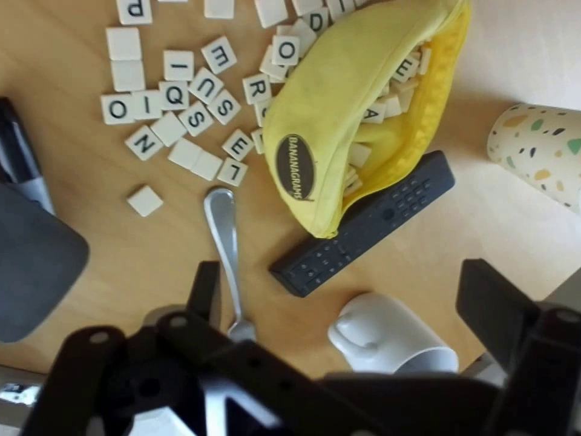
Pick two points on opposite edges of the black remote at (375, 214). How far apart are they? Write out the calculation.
Real size ≈ 17.4 cm
Opposite edges: (282, 284), (447, 162)
Size in pixels = √((447 − 282)² + (284 − 162)²) = 205 px
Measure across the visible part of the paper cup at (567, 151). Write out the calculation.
Real size ≈ 7.8 cm
Opposite edges: (560, 205), (573, 110)
Size in pixels = √((573 − 560)² + (205 − 110)²) = 96 px
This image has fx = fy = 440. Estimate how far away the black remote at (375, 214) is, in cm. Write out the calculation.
Distance from the camera = focal length × real size / size in pixels = 440 × 17.4 / 205 = 37.3 cm
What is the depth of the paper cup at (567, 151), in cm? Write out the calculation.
Distance from the camera = focal length × real size / size in pixels = 440 × 7.8 / 96 = 35.8 cm
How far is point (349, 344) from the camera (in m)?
0.421
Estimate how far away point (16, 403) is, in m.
0.338
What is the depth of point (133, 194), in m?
0.321
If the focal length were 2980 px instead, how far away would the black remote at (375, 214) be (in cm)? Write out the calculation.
Distance from the camera = focal length × real size / size in pixels = 2980 × 17.4 / 205 = 252.9 cm
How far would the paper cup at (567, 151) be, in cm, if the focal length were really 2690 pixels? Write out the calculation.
Distance from the camera = focal length × real size / size in pixels = 2690 × 7.8 / 96 = 218.6 cm
